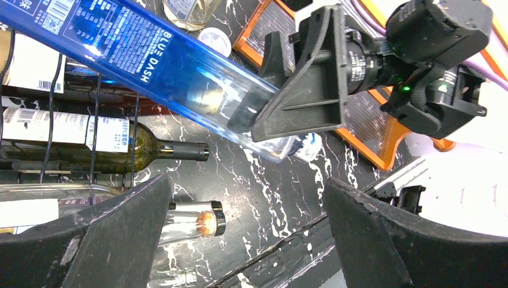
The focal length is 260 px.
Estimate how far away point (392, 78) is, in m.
0.283
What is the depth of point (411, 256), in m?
0.068
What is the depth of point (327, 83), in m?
0.225
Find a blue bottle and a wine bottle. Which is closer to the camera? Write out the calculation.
Blue bottle: at (108, 33), depth ≈ 18.4 cm
Wine bottle: at (25, 121), depth ≈ 27.6 cm
Compare the depths: 18.4 < 27.6
Closer: blue bottle
